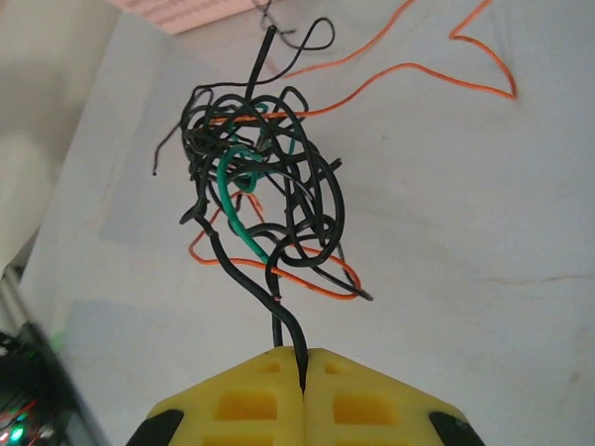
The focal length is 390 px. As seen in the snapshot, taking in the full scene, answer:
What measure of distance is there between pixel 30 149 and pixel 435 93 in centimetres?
68.5

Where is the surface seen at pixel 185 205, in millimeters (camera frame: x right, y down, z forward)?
(-94, -15, 326)

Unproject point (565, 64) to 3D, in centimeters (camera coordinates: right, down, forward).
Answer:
(11.0, -6.5, 15.9)

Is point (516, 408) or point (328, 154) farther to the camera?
point (328, 154)

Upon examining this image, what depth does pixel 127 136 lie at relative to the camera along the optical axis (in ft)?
1.48

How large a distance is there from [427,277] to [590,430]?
0.08 m

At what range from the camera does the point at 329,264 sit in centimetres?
21.2

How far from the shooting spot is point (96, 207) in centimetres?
46.0

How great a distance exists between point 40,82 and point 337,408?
75.5cm

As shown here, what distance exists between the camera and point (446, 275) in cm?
16.8

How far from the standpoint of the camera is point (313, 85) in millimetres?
259

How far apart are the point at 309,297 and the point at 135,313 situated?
0.642 feet

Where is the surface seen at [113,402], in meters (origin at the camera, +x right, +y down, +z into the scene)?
(-0.156, 0.152, 0.325)

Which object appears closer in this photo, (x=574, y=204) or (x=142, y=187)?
(x=574, y=204)

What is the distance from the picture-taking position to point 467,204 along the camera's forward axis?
17.1 centimetres

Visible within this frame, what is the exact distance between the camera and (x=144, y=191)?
1.266 ft

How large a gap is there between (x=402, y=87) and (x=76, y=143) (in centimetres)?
53.7

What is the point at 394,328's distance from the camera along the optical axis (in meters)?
0.18

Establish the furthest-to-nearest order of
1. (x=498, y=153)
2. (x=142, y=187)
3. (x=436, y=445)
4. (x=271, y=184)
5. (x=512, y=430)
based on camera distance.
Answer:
(x=142, y=187), (x=271, y=184), (x=498, y=153), (x=512, y=430), (x=436, y=445)

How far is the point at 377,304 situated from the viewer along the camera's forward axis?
0.19m

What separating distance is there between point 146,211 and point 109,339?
4.87 inches

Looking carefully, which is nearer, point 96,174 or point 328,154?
point 328,154

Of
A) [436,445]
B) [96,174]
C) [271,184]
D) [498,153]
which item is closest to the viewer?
[436,445]
